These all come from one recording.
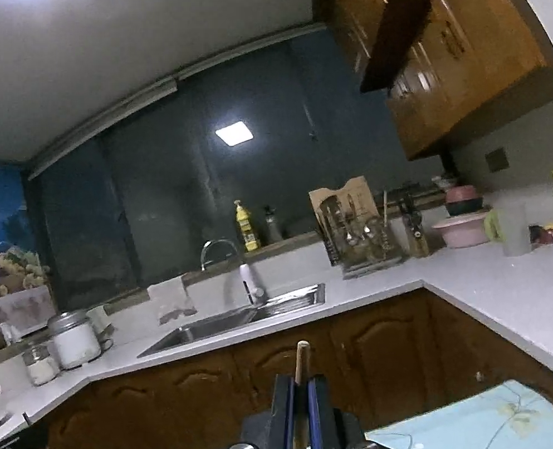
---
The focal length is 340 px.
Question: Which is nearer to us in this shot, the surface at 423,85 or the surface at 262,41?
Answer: The surface at 423,85

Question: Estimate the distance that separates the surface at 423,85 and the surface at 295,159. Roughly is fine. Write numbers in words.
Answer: Three feet

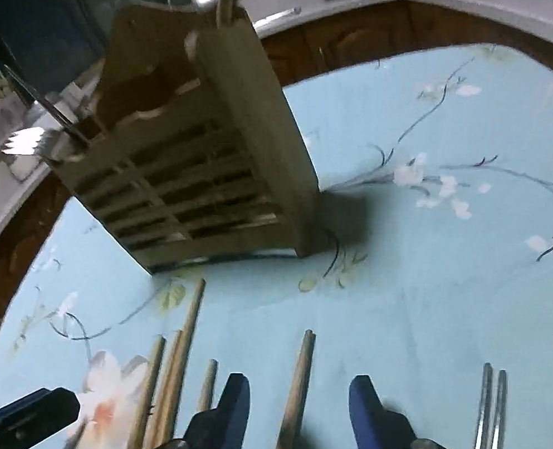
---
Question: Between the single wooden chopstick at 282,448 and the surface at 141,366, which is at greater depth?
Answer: The surface at 141,366

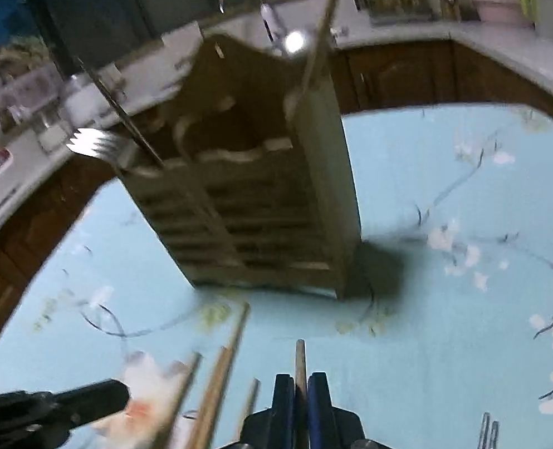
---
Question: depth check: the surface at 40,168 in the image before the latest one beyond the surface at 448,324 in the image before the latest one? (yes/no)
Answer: Yes

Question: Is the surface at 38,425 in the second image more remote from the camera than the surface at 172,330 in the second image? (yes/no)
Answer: No

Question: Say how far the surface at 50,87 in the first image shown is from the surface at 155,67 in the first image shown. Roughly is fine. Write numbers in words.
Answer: Two feet

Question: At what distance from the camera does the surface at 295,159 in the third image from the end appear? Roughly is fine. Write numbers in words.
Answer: Six feet

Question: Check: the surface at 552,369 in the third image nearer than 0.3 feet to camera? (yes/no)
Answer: No

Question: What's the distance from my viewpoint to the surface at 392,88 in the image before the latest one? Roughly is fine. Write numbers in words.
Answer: One foot

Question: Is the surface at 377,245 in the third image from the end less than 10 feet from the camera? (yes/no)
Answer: Yes

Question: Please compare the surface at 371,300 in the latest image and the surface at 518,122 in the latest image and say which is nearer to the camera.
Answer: The surface at 371,300 in the latest image

